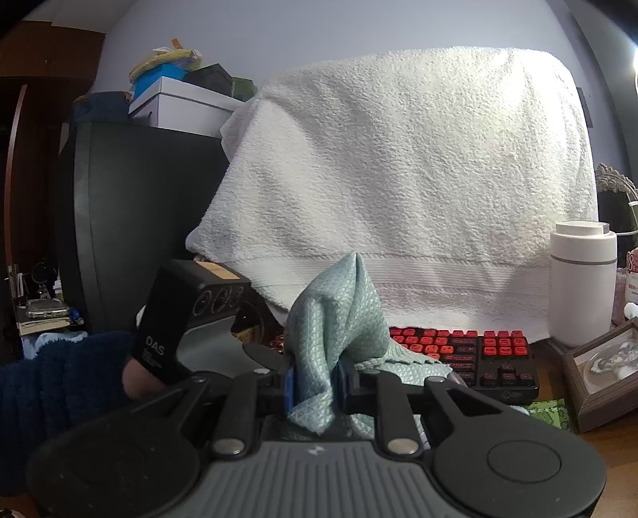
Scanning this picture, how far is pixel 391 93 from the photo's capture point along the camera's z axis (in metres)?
0.328

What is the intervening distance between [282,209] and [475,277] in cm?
27.7

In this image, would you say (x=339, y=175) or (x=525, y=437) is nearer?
(x=525, y=437)

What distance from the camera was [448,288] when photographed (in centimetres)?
37.6

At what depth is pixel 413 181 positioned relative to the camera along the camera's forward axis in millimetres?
355

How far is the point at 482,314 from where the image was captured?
14.42 inches

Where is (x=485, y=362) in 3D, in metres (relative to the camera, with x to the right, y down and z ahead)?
(0.182, 0.076, 0.275)

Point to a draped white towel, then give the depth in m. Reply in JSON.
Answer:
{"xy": [419, 179], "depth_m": 0.353}

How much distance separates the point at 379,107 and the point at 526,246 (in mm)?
268

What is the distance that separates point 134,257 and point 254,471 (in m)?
0.446

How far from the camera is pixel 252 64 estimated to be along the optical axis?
600 mm

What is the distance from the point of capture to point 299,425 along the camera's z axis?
0.106 metres

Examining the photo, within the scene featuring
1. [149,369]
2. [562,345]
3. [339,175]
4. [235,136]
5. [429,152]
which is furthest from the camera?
[235,136]

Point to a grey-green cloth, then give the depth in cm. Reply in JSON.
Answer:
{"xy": [339, 319], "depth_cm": 12.4}

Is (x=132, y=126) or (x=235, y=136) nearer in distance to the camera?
(x=132, y=126)

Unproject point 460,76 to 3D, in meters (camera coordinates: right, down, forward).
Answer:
(0.198, -0.295, 0.293)

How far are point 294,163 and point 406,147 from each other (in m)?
0.156

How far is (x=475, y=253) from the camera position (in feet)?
1.138

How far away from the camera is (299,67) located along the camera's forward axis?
374 mm
